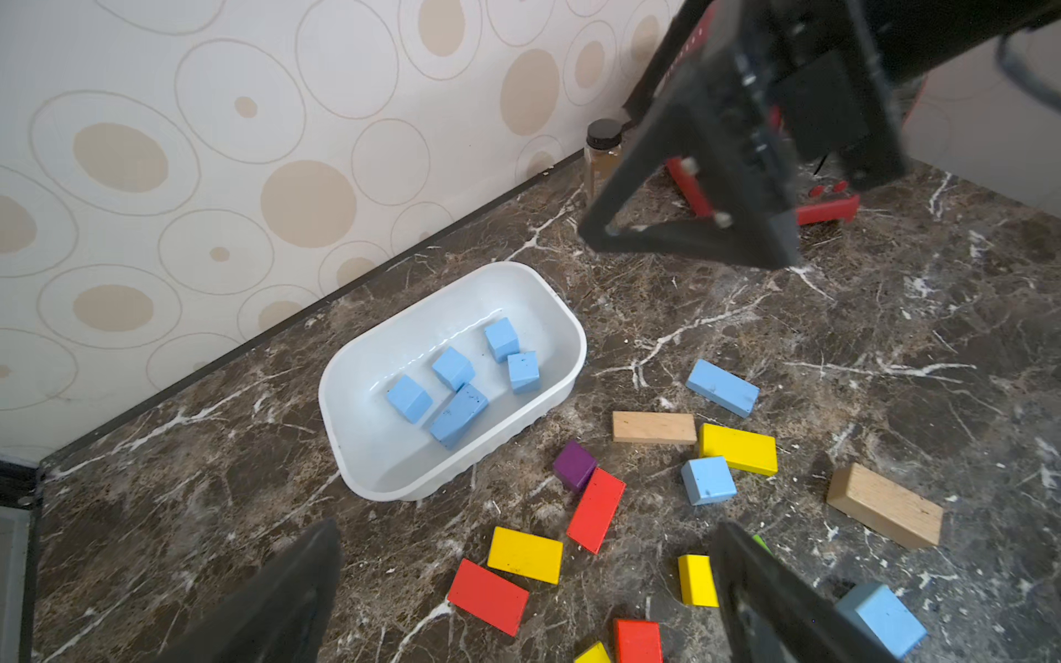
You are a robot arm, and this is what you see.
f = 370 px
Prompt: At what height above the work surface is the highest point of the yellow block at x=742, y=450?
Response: about 15 mm

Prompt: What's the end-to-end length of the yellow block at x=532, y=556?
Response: about 59 mm

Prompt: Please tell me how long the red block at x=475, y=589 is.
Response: about 60 mm

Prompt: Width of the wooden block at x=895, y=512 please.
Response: about 38 mm

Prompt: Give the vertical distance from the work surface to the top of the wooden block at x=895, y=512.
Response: about 30 mm

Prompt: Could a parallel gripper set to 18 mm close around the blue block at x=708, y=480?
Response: no

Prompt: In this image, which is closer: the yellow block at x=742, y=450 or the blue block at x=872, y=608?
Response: the blue block

